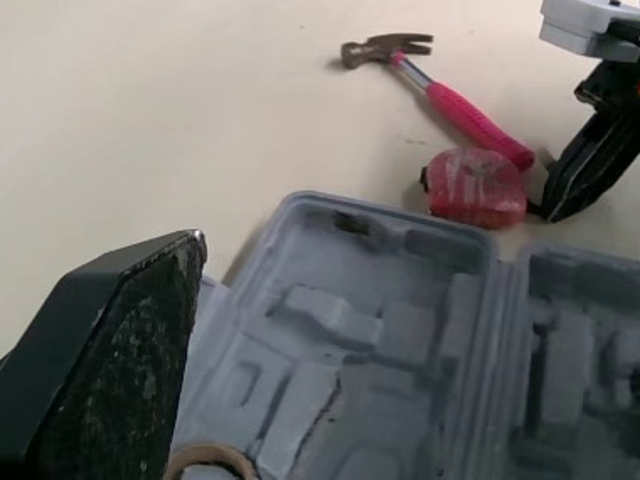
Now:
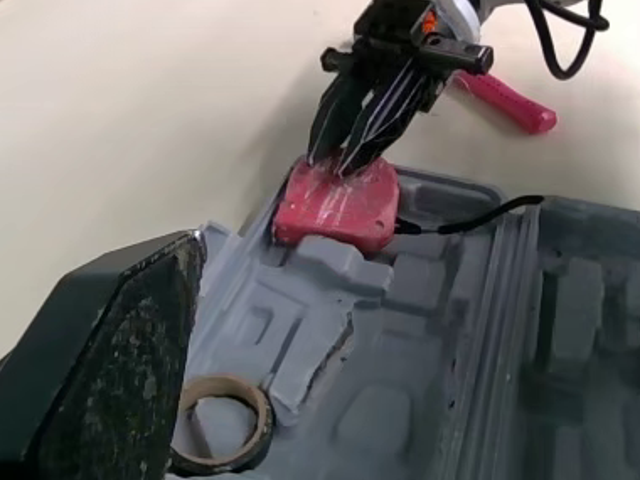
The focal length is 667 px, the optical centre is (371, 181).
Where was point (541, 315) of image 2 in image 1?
[530, 373]
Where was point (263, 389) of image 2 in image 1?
[250, 458]
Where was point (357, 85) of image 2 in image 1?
moved
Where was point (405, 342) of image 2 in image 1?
[393, 404]
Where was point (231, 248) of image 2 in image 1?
[218, 300]
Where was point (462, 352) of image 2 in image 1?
[451, 416]
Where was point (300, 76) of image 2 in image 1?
[287, 100]
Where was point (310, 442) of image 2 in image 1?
out of view
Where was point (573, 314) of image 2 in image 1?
[562, 372]
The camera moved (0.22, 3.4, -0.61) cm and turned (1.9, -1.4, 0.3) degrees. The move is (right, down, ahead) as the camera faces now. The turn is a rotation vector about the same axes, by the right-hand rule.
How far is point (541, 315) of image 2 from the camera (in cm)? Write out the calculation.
Same point in image 1: (530, 373)
Lens distortion: small
Without the rotation = (530, 373) rotated by (-1.9, 1.4, -0.3) degrees = (550, 398)
Shift in y = 398 − 315 = 83 px
Pixels from centre = 398 − 181 = 217 px
Depth = (focal length × move down − pixels from centre × move ahead) / shift = (667 × 3.4 − 217 × (-0.61)) / 83 = (2267.8 − (-132.37)) / 83 = 2400.17 / 83 = 28.9 cm
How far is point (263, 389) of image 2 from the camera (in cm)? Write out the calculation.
Same point in image 1: (250, 458)
Lens distortion: small
Without the rotation = (250, 458) rotated by (-1.9, 1.4, -0.3) degrees = (267, 484)
Shift in y = 484 − 389 = 95 px
Pixels from centre = 484 − 181 = 303 px
Depth = (focal length × move down − pixels from centre × move ahead) / shift = (667 × 3.4 − 303 × (-0.61)) / 95 = (2267.8 − (-184.83)) / 95 = 2452.63 / 95 = 25.8 cm
